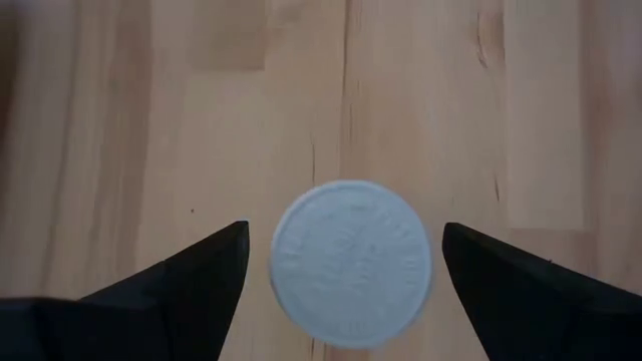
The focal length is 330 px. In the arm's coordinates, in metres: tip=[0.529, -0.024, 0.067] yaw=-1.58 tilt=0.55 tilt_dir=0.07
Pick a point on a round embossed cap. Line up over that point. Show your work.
Round embossed cap: at (351, 266)
Going straight down, the gripper lands at: (353, 240)
Offset right in the image ≈ -0.002 m
Offset up in the image ≈ -0.007 m
Image right, in the arm's axes = (cos(yaw), sin(yaw)) = (cos(-1.58), sin(-1.58)) = (-0.009, -1.000)
Image up, in the arm's axes = (-sin(yaw), cos(yaw)) = (1.000, -0.009)
Move = offset right × image right + offset up × image up = -0.002 × (-0.009, -1.000) + (-0.007) × (1.000, -0.009) = (-0.007, 0.002) m
Goal = tip + move = (0.529, -0.024) + (-0.007, 0.002) = (0.522, -0.022) m
Distance to move = √((-0.007)² + 0.002²) = 0.007 m
Lined up before the move (within 0.02 m)? 0.007 < 0.02, so yes
